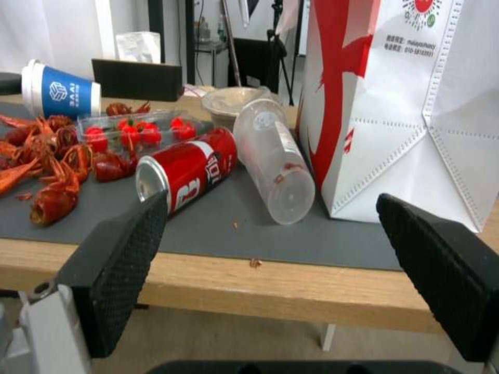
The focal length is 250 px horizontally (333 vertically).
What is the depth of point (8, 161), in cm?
34.0
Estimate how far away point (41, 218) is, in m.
0.258
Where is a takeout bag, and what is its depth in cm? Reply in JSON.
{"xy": [397, 120], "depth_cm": 27.4}
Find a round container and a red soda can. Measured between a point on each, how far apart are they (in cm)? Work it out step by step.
Round container: at (269, 154), depth ≈ 30.2 cm
Red soda can: at (186, 169), depth ≈ 29.3 cm
Offset across the image ≈ 9.8 cm
Depth offset = 30.2 - 29.3 = 0.9 cm
Distance = sqrt(offset across the image^2 + depth offset^2) = sqrt(9.8^2 + 0.9^2) = 9.8 cm
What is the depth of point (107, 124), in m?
0.467
